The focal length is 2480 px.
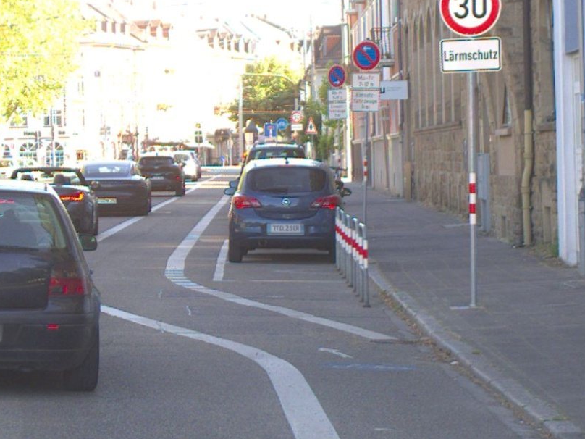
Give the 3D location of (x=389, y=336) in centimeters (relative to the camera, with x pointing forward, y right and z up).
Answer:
(2221, 86, -104)

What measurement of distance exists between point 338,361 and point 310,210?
16340 millimetres

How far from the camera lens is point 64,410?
1518cm

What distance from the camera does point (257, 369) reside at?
18434 millimetres

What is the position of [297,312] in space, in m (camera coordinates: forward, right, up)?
(25.11, 0.05, -0.93)

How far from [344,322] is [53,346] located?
29.3 feet

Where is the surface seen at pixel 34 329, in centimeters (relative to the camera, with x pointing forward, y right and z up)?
(1510, -158, -67)

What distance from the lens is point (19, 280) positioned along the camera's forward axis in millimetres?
15085

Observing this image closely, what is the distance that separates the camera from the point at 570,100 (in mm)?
35707

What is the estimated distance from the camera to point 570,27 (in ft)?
117

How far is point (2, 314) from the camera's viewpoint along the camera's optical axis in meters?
15.1

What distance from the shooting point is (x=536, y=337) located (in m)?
20.7

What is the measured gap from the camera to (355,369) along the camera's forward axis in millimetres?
18687

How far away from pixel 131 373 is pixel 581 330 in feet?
16.0

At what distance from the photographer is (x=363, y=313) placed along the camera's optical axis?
2513 centimetres
